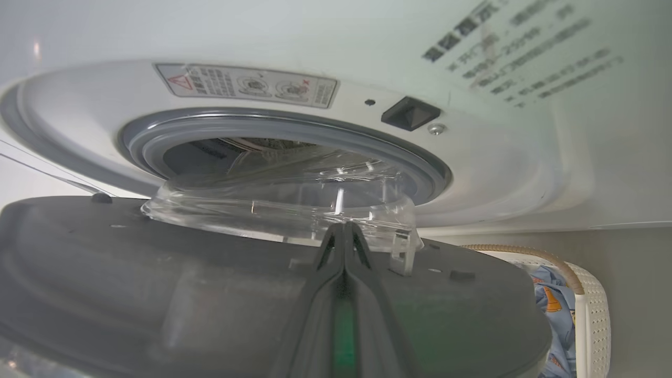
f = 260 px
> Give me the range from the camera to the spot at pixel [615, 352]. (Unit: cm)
Approx. 31.5 cm.
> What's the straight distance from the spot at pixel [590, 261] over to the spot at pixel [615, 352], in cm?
Approx. 12.5 cm.
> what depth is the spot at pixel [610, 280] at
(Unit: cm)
Approx. 36.3 cm.
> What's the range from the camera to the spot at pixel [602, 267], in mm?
Approx. 374 mm.
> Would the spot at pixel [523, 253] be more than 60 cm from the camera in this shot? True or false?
False.
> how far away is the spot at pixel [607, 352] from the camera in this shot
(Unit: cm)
Approx. 30.9 cm.
